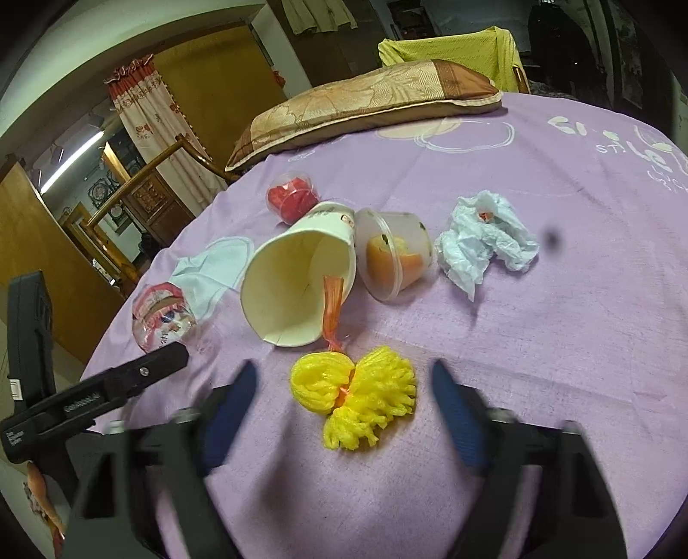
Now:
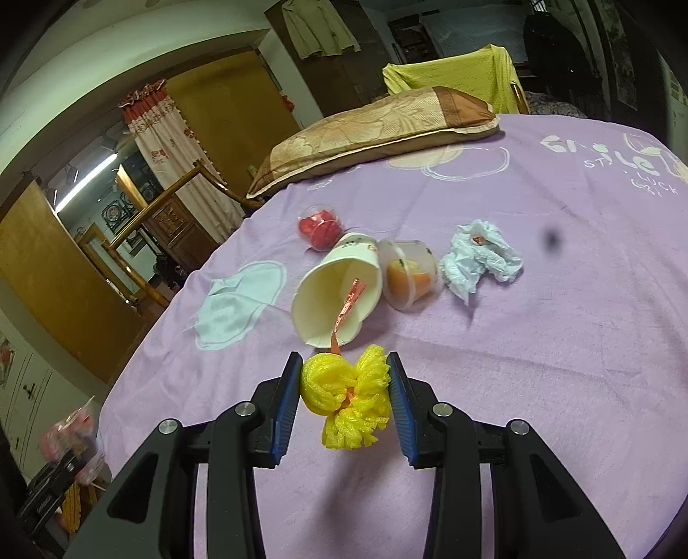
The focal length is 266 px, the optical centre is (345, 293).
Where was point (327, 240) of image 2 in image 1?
[299, 213]
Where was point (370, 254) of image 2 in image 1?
[342, 226]
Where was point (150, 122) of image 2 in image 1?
[136, 97]
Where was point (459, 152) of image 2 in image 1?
[458, 124]
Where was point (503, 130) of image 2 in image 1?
[505, 107]
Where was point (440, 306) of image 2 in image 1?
[434, 299]
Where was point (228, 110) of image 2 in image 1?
[217, 84]
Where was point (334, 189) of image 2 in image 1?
[316, 159]
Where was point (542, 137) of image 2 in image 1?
[548, 117]
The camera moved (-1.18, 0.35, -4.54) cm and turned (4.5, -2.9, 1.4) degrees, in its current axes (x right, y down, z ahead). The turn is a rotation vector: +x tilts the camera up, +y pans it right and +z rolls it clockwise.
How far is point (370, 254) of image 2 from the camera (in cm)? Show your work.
In image 1: (342, 226)
Lens distortion: small
With the camera's turn undone = (342, 226) rotated by (-4.5, 2.9, -1.4) degrees = (354, 248)
Disparity in x = 354 − 370 = -16 px
Pixels from centre = 354 − 345 = 9 px
Depth = (focal length × move right − pixels from centre × move ahead) / disparity = (266 × (-1.18) − 9 × (-4.54)) / (-16) = (-313.88 − (-40.86)) / (-16) = -273.02 / (-16) = 17.1 cm
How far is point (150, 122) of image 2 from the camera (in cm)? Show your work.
In image 1: (136, 97)
Lens distortion: too large to triangulate
Estimated depth ≈ 110.0 cm
